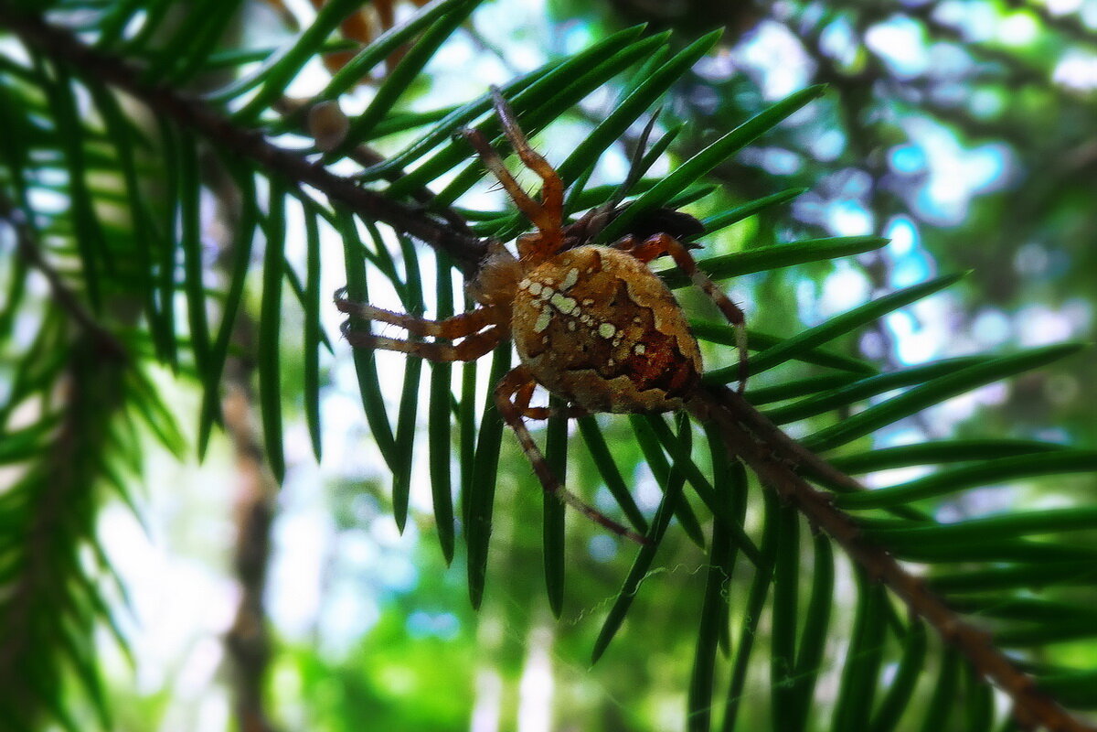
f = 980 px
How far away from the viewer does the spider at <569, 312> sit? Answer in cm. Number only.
6.0

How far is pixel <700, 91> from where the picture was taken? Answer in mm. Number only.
67

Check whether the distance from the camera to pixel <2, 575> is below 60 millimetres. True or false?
false

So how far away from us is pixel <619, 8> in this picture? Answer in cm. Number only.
7.4

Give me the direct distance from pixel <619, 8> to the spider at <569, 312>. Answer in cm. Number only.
2.8

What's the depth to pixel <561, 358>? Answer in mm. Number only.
58

